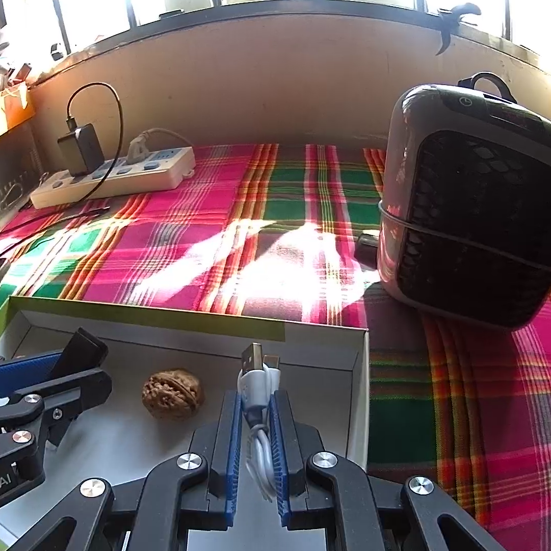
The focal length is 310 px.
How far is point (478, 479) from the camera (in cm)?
11.0
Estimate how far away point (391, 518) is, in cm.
6.0
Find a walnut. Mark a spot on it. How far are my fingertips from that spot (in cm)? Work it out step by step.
Where the fingertips would meet: at (254, 407), depth ≈ 12.9 cm
Walnut: at (171, 393), depth ≈ 13.5 cm
Ahead = object depth − fingertip depth = 13.5 − 12.9 = 0.6 cm
Right of the fingertips ≈ -3.7 cm
Down from the fingertips ≈ -0.4 cm
Straight-line distance = √(ahead² + right² + down²) = √(0.6² + (-3.7)² + (-0.4)²) = 3.8 cm
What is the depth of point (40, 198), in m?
0.359
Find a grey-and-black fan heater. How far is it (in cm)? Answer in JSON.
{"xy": [483, 203], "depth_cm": 10.7}
